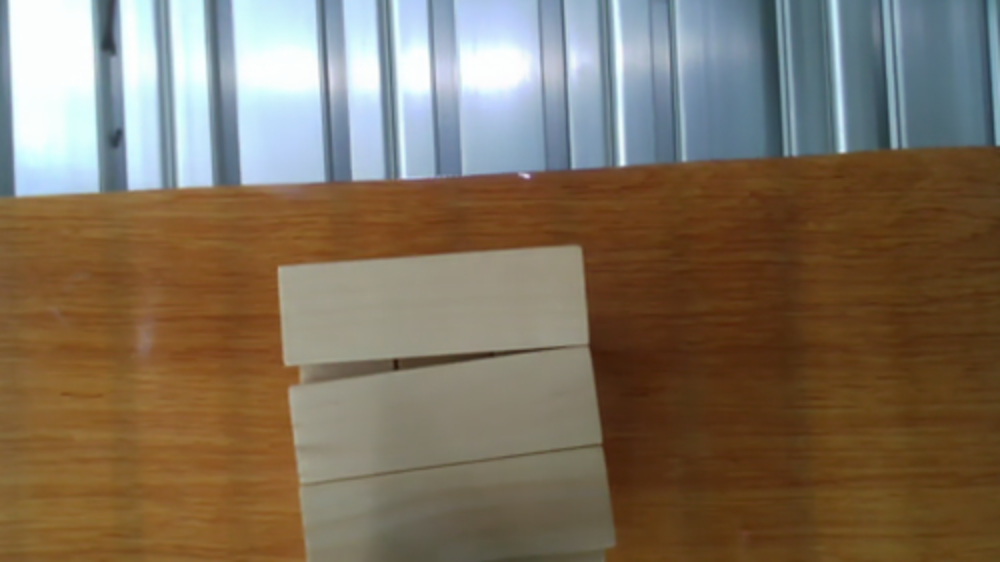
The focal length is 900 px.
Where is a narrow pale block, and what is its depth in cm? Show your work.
Pixel: (433, 305)
Opposite edges: (283, 316), (584, 295)
Size in the image = sqrt((584 - 283)**2 + (316 - 295)**2) = 302 px
Real size ~ 7.4 cm
Distance from the camera = focal length * real size / size in the image = 900 * 7.4 / 302 = 22.1 cm
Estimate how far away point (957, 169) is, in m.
0.325
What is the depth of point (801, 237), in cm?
32.4
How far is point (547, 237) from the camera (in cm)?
32.2
